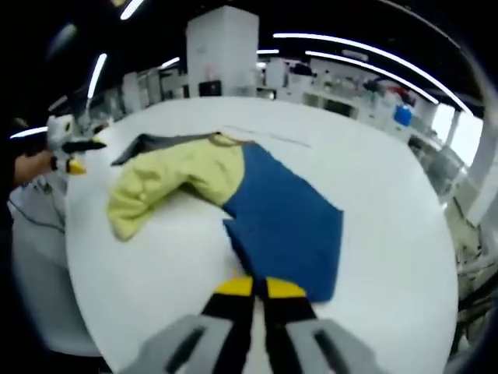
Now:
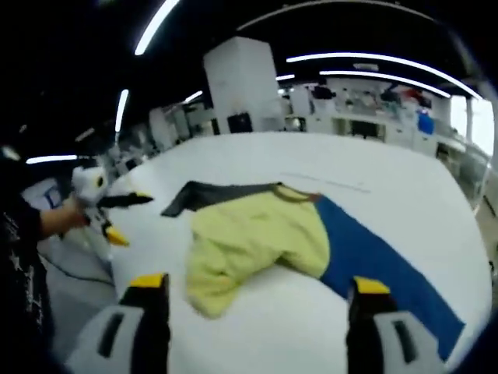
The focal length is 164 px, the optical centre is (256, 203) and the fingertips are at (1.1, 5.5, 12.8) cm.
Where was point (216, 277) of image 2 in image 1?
[130, 200]
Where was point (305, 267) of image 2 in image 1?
[211, 196]
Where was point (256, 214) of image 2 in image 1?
[186, 155]
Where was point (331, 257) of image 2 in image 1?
[240, 189]
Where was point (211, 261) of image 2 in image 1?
[127, 184]
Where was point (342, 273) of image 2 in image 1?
[247, 204]
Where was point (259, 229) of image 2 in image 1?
[182, 164]
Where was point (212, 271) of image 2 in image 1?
[128, 194]
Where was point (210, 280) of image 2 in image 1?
[124, 203]
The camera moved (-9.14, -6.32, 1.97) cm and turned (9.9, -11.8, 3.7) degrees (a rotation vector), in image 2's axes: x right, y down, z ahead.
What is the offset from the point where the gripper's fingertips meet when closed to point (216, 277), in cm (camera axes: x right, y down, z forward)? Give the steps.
Match in image 1: (130, 200)
Lens distortion: too large to triangulate
Depth by eye ≈ 21.4 cm
Right of the camera ≈ -5.7 cm
Down from the camera ≈ 10.6 cm
Offset = (right, down, depth) − fingertips = (-5.7, 10.6, 21.4) − (1.1, 5.5, 12.8) = (-6.8, 5.1, 8.6) cm
Is that point where the fingertips would close? no
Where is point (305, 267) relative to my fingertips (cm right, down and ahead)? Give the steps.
Match in image 1: (211, 196)
Lens distortion: too large to triangulate
Depth by eye ≈ 22.5 cm
Right of the camera ≈ 7.4 cm
Down from the camera ≈ 9.7 cm
Offset = (right, down, depth) − fingertips = (7.4, 9.7, 22.5) − (1.1, 5.5, 12.8) = (6.3, 4.2, 9.7) cm
Is that point where the fingertips would close? no
